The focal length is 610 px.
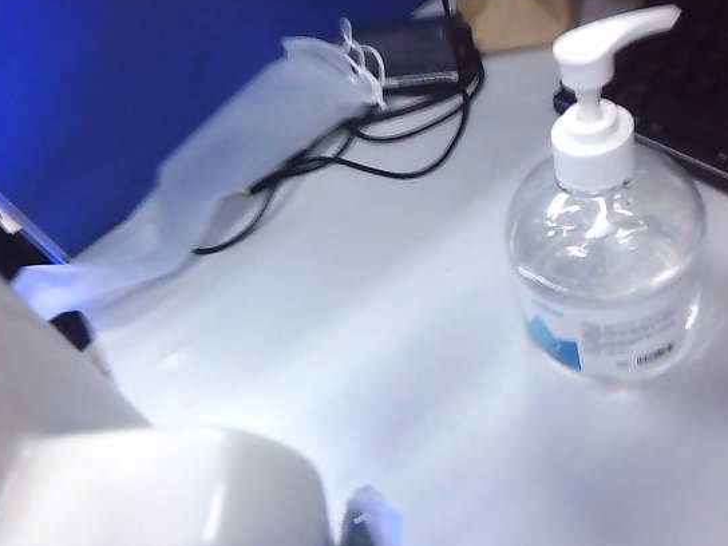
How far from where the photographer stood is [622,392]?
28.9cm

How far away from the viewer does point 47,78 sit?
0.439m

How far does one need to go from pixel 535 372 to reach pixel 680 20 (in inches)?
9.90

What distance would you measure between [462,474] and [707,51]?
286 mm

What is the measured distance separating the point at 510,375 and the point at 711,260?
0.121m

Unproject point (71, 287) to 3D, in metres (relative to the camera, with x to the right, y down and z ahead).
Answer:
(-0.222, 0.011, 0.470)

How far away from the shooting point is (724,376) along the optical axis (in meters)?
0.277

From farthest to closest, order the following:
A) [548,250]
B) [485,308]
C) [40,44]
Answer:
[40,44], [485,308], [548,250]

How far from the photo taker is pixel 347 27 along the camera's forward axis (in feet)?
1.619

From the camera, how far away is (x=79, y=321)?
47.6 cm

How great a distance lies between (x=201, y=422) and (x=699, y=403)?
0.271 meters

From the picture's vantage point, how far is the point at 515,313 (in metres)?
0.340

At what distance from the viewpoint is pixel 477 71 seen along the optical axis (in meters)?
0.486

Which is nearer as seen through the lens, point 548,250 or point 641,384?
point 548,250

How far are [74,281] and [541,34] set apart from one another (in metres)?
0.409

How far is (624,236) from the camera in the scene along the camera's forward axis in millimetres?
237

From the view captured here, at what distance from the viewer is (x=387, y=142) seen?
0.481 m

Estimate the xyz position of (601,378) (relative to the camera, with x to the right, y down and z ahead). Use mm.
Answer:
(113, 50, 288)

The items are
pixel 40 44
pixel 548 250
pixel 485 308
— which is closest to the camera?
pixel 548 250

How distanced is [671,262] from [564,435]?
0.323 feet

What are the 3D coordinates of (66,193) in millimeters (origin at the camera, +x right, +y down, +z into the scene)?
(-233, -62, 487)

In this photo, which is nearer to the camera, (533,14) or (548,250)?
(548,250)

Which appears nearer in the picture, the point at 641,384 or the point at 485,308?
the point at 641,384
